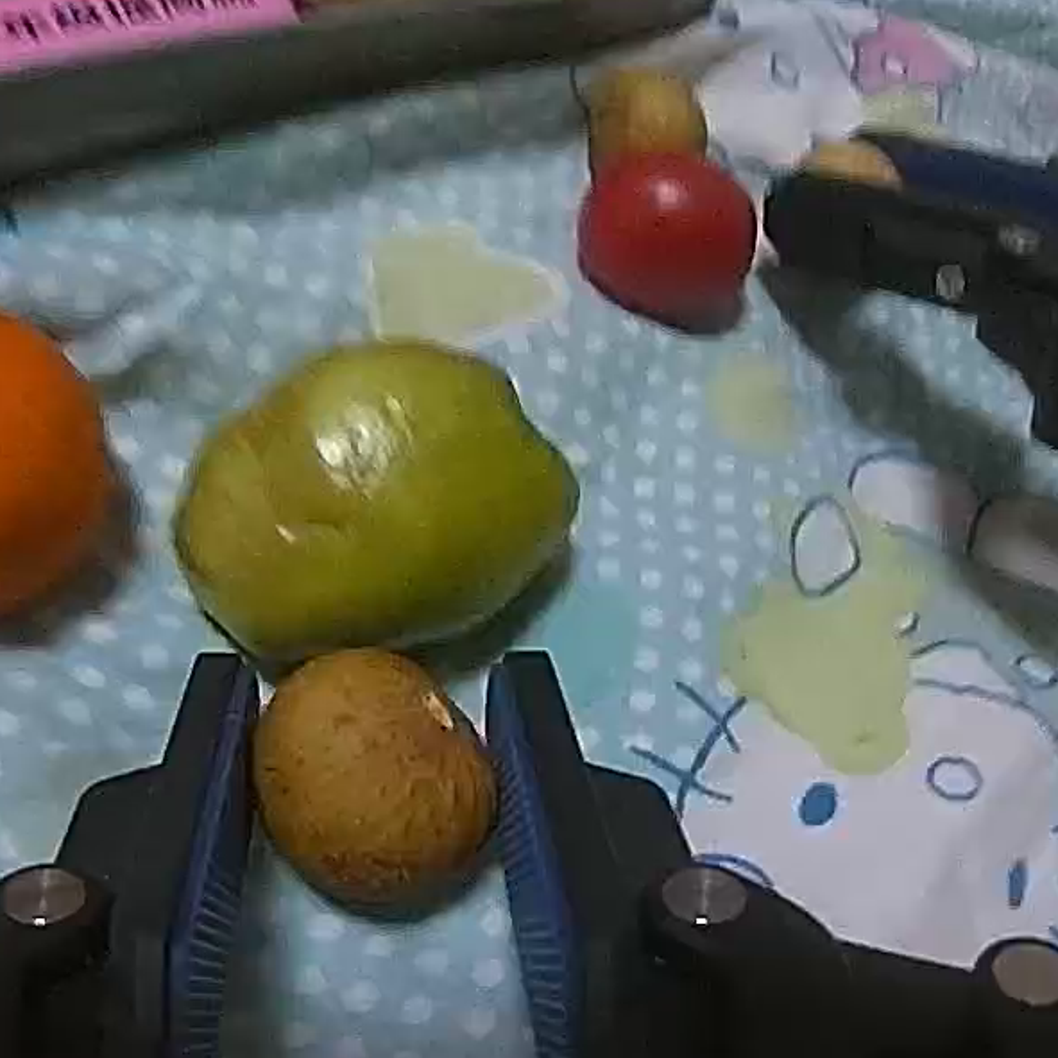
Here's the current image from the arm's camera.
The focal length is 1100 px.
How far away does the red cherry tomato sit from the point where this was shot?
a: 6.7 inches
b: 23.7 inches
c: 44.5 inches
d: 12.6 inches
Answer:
a
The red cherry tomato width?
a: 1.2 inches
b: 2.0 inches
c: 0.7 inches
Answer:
a
